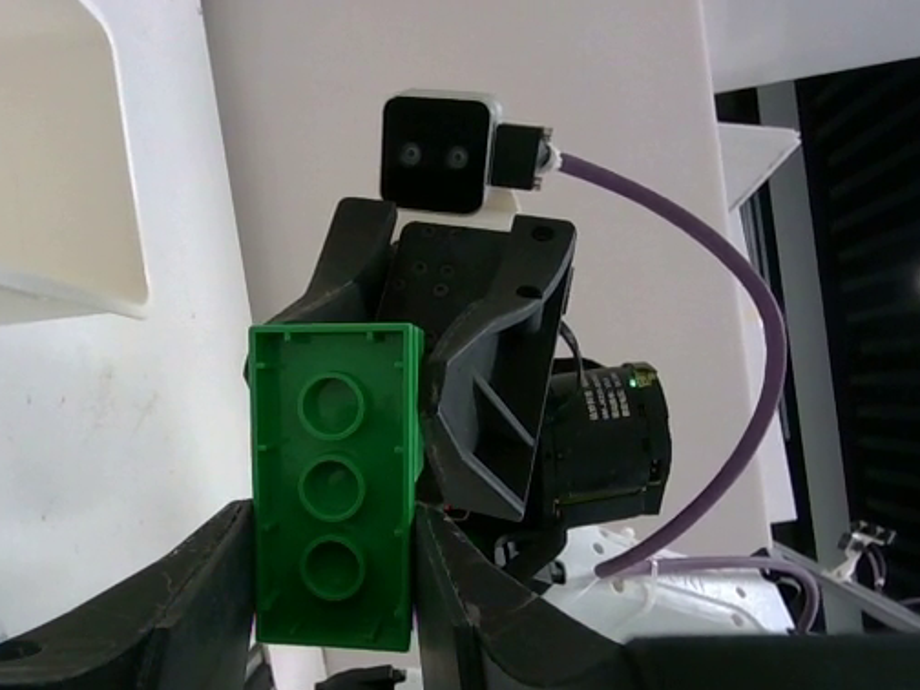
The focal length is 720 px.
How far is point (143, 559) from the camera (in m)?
0.476
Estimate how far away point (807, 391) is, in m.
3.280
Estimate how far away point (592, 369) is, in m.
0.305
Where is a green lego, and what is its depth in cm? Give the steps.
Position in the image: (336, 488)
Edge pixels: (334, 324), (334, 647)
Apparent size = 647 - 324 = 323 px
Actual size ≈ 6.4 cm
Distance from the camera = focal length × actual size / apparent size = 720 × 6.4 / 323 = 14.3 cm
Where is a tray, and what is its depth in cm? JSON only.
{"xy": [44, 157], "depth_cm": 32.7}
